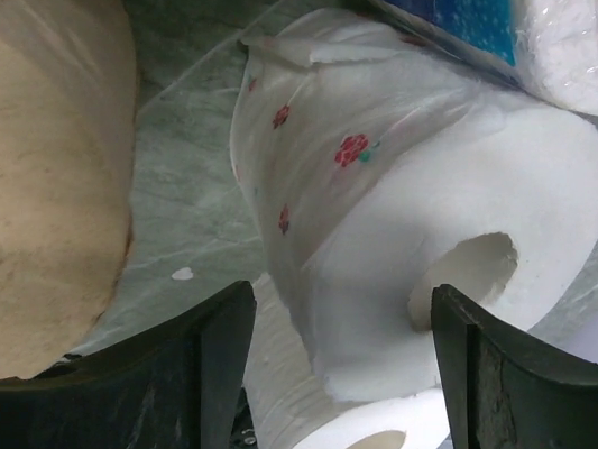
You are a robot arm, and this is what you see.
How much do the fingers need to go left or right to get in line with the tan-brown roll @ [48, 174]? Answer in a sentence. It comes to 5.2 centimeters to the left.
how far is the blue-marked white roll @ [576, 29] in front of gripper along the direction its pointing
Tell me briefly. 1.3 centimeters along the approach axis.
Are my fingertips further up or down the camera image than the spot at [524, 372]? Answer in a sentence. The fingertips are further up in the camera image.
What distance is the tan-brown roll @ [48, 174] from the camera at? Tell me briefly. 7.7 centimeters or so.
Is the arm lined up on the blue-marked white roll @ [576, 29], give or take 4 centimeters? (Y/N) N
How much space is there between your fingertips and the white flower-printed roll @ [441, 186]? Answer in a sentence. The fingertips are 5.8 centimeters from the white flower-printed roll @ [441, 186].
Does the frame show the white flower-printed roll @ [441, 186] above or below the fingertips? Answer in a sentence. The white flower-printed roll @ [441, 186] appears above the fingertips in the frame.
